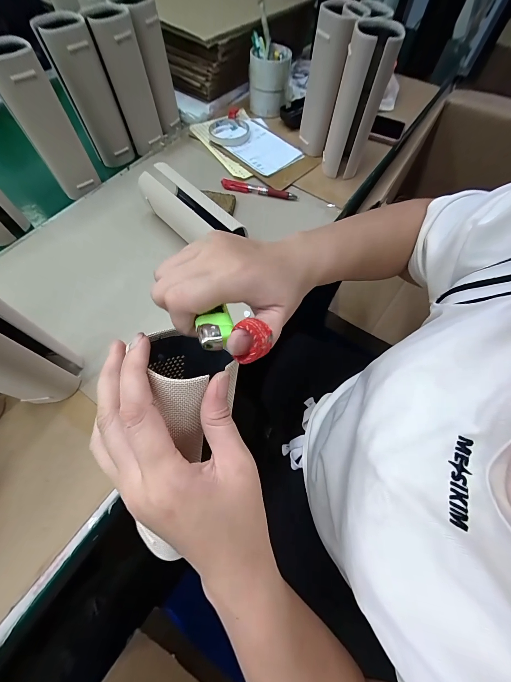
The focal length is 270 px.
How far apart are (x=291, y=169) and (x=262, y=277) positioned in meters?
0.45

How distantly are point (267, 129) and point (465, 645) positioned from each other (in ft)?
2.35

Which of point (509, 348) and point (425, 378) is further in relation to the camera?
point (425, 378)

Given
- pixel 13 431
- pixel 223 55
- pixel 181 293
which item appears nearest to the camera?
pixel 181 293

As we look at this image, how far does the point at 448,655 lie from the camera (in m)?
0.12

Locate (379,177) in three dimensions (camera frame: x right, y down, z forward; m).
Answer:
(0.261, -0.343, 0.558)

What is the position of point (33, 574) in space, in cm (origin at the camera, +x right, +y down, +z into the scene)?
(-20.6, 21.7, 24.7)

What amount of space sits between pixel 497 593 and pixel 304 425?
10.82 inches

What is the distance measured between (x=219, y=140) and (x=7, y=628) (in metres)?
0.71

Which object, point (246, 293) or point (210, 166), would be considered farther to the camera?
point (210, 166)

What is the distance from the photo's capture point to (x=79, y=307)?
376mm

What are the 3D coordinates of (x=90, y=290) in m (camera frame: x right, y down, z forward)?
(-0.241, -0.075, 0.390)

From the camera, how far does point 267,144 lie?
0.52 metres

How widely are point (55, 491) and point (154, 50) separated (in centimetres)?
66.2

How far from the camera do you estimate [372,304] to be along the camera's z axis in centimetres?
47.5

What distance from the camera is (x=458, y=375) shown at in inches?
6.90

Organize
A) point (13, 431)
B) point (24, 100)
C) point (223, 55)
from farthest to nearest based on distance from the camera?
1. point (223, 55)
2. point (24, 100)
3. point (13, 431)

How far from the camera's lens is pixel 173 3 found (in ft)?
2.06

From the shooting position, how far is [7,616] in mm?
235

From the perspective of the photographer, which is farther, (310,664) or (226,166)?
(226,166)

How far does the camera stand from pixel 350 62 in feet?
1.22

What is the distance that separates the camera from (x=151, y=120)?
0.50m

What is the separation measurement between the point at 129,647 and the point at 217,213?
0.55 meters
